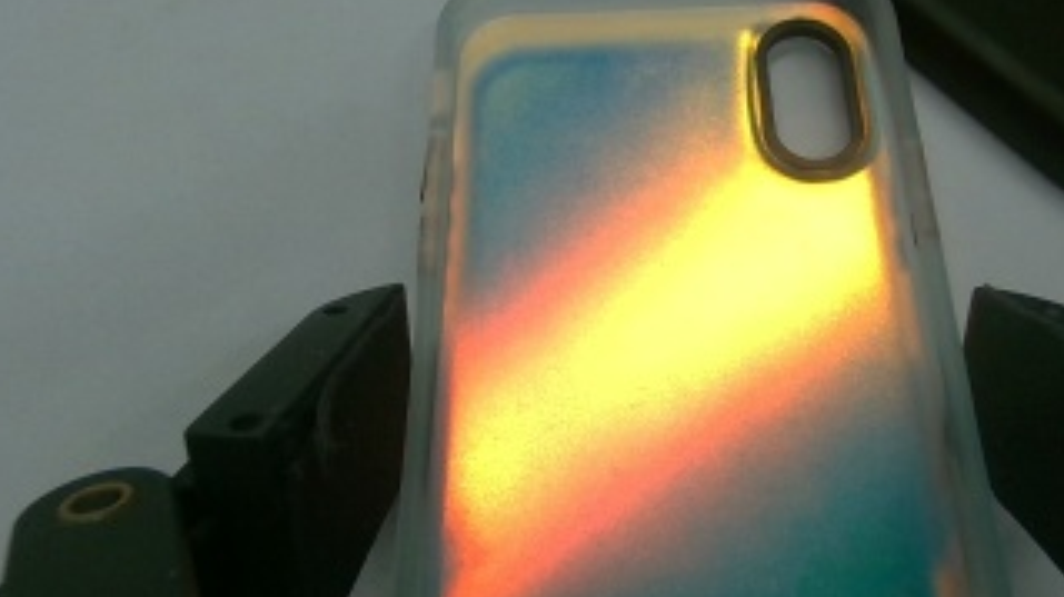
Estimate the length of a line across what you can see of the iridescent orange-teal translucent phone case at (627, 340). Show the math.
Real size ≈ 6.7 cm
Endpoints: (418, 340), (955, 340)
Size in the image = 955 - 418 = 537 px
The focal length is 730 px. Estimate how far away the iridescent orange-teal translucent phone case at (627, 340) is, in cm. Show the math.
Depth = focal length × real size / size in the image = 730 × 6.7 / 537 = 9.1 cm
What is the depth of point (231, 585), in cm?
6.5
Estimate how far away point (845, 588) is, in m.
0.081
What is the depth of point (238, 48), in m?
0.128
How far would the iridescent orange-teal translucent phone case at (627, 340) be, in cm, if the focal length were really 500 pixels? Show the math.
Depth = focal length × real size / size in the image = 500 × 6.7 / 537 = 6.2 cm
